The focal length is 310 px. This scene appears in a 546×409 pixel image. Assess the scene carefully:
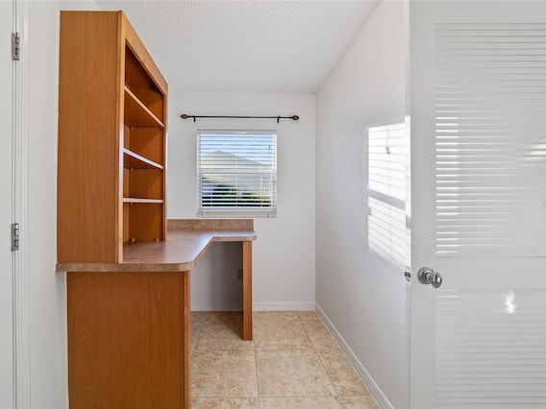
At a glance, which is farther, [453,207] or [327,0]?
[327,0]

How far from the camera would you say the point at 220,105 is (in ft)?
11.1

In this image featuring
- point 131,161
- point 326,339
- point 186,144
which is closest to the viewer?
point 131,161

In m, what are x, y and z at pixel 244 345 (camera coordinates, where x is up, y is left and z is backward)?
(-1.19, 0.24, -2.60)

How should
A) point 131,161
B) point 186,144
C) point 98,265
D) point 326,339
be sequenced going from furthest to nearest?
point 186,144
point 326,339
point 131,161
point 98,265

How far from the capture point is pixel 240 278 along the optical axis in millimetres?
3464

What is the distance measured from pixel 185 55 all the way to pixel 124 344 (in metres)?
2.16

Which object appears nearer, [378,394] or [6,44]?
[6,44]

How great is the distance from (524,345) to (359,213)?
1224mm

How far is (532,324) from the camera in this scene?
108cm

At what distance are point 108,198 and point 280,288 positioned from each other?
2.49m

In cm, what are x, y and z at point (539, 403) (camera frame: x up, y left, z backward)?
(-69, -92, -108)

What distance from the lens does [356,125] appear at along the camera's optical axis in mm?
2240

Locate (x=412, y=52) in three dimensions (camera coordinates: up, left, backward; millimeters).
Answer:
(524, -481, -1065)

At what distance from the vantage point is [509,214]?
1.09 meters

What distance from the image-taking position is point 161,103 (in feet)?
7.60

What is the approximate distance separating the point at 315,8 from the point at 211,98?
5.78ft

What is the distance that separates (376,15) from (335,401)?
2364 mm

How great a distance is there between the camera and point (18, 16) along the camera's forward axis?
1.10 meters

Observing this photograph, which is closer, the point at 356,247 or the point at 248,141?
the point at 356,247

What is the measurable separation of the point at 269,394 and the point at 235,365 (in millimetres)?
422

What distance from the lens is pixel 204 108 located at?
3381 mm

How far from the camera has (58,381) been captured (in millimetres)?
1338
